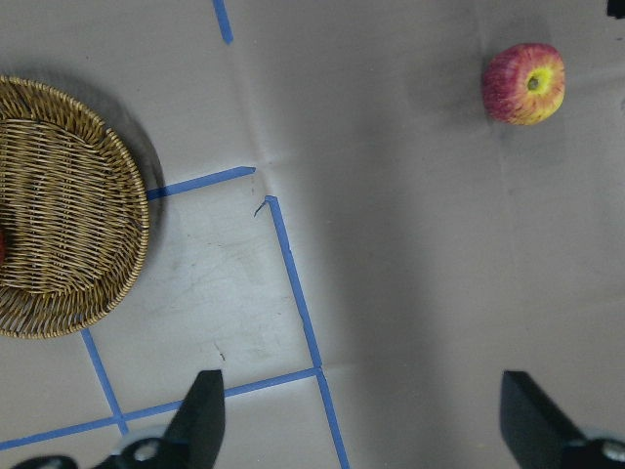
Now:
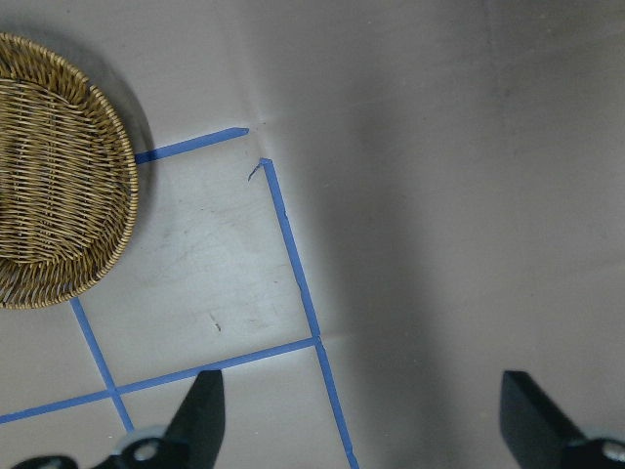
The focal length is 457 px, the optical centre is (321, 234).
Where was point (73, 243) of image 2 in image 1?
[85, 275]
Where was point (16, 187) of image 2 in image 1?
[32, 221]
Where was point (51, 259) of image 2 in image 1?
[63, 290]
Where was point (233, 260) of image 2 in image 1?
[239, 292]
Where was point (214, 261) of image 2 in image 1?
[220, 293]
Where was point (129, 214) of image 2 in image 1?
[140, 249]
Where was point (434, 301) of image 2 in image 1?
[432, 333]
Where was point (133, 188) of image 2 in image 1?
[144, 224]
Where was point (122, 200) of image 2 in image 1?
[133, 235]
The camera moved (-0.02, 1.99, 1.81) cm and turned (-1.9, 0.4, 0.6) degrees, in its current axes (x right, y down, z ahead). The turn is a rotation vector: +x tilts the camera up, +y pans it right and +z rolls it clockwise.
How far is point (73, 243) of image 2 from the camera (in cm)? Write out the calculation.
Same point in image 1: (85, 275)
Lens distortion: small
Corrected for the turn = (85, 275) rotated by (1.9, -0.4, -0.6) degrees = (82, 262)
Parallax in y = 262 − 243 = 19 px
Pixels from centre = 262 − 234 = 28 px
Depth = (focal length × move down − pixels from centre × move ahead) ÷ parallax = (457 × 1.99 − 28 × 1.81) ÷ 19 = (909.43 − 50.68) ÷ 19 = 858.75 ÷ 19 = 45.2 cm
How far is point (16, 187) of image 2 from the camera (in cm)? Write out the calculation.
Same point in image 1: (32, 221)
Lens distortion: small
Corrected for the turn = (32, 221) rotated by (1.9, -0.4, -0.6) degrees = (27, 209)
Parallax in y = 209 − 187 = 22 px
Pixels from centre = 209 − 234 = -25 px
Depth = (focal length × move down − pixels from centre × move ahead) ÷ parallax = (457 × 1.99 − (-25) × 1.81) ÷ 22 = (909.43 − (-45.25)) ÷ 22 = 954.68 ÷ 22 = 43.4 cm
